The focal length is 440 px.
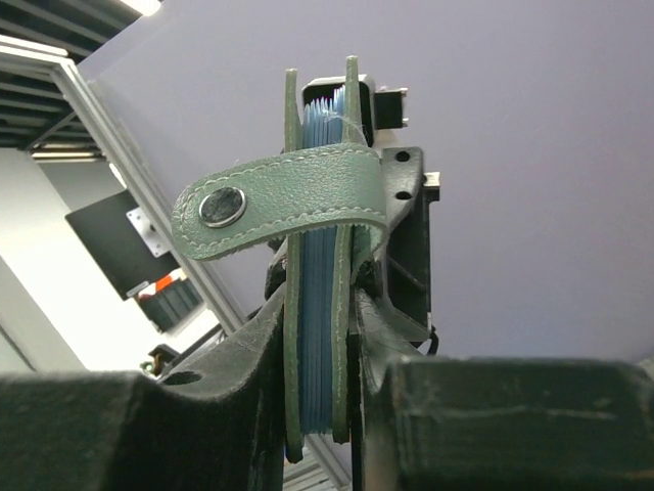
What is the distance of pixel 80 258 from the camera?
316.0 centimetres

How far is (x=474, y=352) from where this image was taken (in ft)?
2.52

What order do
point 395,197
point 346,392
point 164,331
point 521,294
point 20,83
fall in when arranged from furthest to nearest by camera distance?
point 164,331 → point 20,83 → point 521,294 → point 395,197 → point 346,392

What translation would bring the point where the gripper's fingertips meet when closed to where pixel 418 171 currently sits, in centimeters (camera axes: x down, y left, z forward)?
(-5.6, -4.6, 7.5)

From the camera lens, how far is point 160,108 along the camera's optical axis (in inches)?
30.11

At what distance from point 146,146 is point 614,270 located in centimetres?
81.3

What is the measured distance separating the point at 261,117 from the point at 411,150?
54.7cm

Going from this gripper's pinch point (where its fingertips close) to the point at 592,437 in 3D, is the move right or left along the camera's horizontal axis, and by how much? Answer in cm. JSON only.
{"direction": "right", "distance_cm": 1.8}

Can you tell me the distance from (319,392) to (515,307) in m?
0.71

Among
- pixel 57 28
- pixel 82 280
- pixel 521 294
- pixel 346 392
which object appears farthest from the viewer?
pixel 82 280

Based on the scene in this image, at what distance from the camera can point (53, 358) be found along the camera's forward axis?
2.84 m

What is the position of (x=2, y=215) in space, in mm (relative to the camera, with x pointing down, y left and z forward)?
(-190, 2043, 2854)

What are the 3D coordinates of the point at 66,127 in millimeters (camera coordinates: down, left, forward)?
(-851, 1873, 3248)

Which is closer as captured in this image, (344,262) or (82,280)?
(344,262)

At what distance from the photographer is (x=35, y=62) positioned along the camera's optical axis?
0.71 metres

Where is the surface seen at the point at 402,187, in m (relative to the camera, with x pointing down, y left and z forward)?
(-0.028, -0.037, 0.216)

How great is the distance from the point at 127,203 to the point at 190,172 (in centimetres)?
26.3

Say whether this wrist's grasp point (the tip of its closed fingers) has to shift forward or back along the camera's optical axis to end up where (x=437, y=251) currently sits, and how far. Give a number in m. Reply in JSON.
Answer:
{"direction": "forward", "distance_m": 0.589}

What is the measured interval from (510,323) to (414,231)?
1.981 ft

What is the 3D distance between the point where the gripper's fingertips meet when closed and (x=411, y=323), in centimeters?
6.5

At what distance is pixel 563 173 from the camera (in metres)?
0.67

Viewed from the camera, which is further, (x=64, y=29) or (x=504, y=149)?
(x=64, y=29)

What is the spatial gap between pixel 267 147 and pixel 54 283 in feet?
9.06

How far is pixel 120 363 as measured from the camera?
3.04 m

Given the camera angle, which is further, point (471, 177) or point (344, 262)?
point (471, 177)

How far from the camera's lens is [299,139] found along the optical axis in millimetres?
116

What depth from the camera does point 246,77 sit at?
28.57 inches
